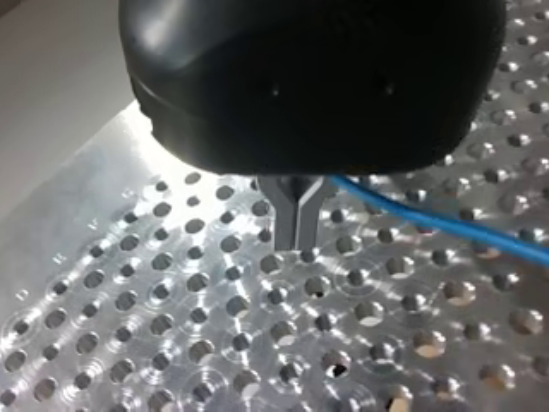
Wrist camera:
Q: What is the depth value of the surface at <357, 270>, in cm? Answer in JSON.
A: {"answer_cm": 18.1}
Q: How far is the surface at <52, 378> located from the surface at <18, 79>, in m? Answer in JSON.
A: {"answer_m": 1.860}
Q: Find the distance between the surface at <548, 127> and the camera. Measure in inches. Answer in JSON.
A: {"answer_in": 8.0}
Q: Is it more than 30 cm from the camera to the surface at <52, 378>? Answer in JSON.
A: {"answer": false}
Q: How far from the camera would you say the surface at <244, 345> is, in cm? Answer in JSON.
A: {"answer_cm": 17.1}
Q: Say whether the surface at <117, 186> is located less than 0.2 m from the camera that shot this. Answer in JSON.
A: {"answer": false}
